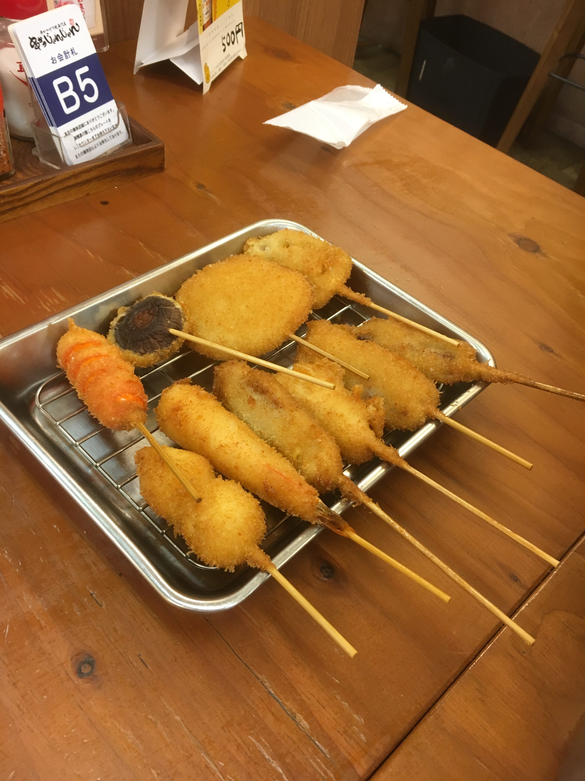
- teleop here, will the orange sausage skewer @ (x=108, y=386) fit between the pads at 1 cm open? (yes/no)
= No.
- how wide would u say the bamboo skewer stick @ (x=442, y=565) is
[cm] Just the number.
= 0.3
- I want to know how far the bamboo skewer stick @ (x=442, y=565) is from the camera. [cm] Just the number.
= 32.1
